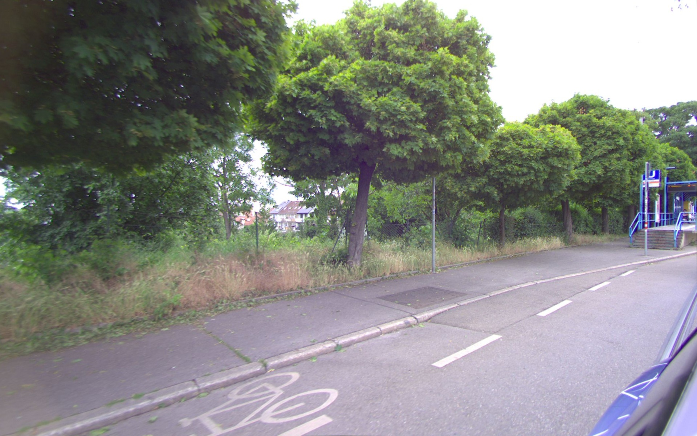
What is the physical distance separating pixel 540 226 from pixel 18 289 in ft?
61.5

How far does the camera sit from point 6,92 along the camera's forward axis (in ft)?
11.6

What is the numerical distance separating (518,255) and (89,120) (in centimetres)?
1344

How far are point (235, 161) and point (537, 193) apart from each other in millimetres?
15200

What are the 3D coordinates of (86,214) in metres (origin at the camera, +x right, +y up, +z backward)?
(-8.44, -0.01, -11.84)

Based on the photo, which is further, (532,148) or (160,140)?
(532,148)

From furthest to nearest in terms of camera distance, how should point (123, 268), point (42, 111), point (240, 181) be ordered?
point (240, 181) > point (123, 268) > point (42, 111)

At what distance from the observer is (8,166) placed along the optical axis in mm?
5428

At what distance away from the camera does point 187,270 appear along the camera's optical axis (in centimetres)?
678

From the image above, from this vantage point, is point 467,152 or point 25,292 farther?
point 467,152

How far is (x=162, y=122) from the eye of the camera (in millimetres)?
4203

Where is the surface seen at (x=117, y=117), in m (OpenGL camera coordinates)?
(-2.60, 1.07, -4.13)

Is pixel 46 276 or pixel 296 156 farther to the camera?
pixel 296 156

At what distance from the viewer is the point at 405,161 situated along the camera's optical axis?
6963 millimetres

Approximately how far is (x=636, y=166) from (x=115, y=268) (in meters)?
20.3

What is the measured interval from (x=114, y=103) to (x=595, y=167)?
17939 millimetres

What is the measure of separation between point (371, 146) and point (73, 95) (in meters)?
4.75

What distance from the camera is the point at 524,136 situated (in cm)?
1142

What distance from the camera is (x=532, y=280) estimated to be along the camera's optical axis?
8.52 m

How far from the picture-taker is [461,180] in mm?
11909

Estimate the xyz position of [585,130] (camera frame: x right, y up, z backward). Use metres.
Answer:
(10.83, 3.60, -16.15)

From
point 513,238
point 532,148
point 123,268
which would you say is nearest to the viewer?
point 123,268

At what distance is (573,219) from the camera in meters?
19.4
